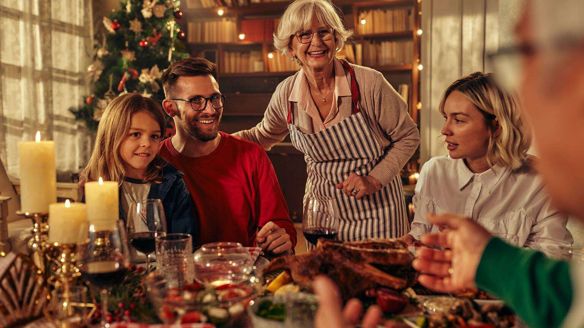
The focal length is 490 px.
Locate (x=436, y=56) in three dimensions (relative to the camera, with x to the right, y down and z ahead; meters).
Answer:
(1.21, -0.90, 4.08)

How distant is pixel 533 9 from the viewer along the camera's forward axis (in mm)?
490

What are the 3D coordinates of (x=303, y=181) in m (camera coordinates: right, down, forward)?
(0.14, 0.20, 5.70)

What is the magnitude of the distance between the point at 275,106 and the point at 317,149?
12.6 inches

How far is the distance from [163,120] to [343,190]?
2.79 ft

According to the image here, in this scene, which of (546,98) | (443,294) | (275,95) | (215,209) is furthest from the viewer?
(275,95)

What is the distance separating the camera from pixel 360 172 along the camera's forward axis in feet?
7.86

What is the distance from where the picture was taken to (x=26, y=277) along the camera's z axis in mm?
1031

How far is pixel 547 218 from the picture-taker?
1.77 m

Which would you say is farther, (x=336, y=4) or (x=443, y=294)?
(x=336, y=4)

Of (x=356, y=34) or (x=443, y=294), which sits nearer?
(x=443, y=294)

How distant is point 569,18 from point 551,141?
0.12 meters

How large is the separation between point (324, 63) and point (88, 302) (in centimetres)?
154

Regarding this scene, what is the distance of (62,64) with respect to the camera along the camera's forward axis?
5.12 m

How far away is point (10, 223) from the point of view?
11.5ft

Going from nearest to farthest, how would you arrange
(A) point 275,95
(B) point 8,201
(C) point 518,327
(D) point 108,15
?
1. (C) point 518,327
2. (A) point 275,95
3. (B) point 8,201
4. (D) point 108,15

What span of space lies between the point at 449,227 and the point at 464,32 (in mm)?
3368

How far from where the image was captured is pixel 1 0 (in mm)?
4375

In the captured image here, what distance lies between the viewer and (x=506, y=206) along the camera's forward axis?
1867 millimetres

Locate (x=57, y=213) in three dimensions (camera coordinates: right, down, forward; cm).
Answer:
(-51, 11, 107)

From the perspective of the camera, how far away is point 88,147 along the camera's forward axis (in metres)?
5.39

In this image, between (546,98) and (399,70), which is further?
(399,70)

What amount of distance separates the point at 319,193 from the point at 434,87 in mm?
2059
